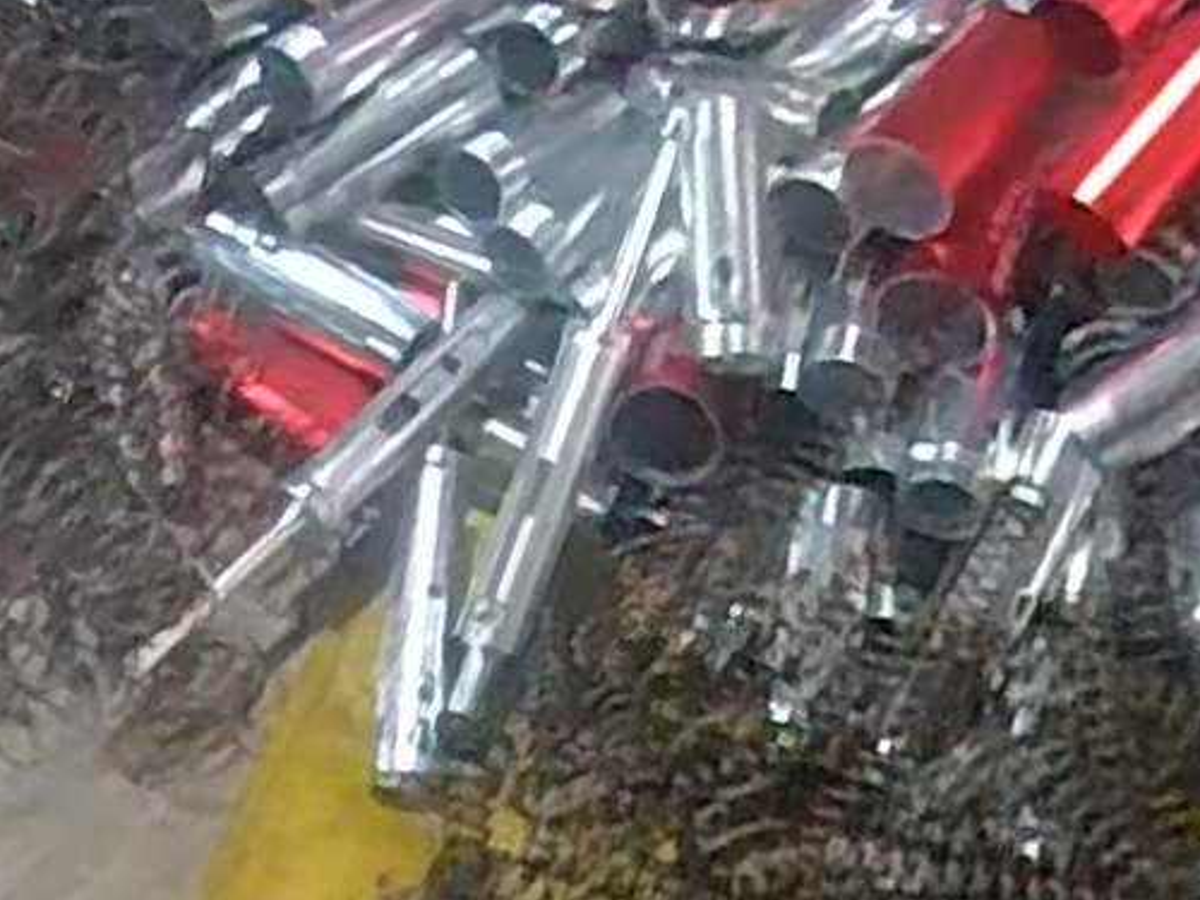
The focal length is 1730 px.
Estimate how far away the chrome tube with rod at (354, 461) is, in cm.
44.4
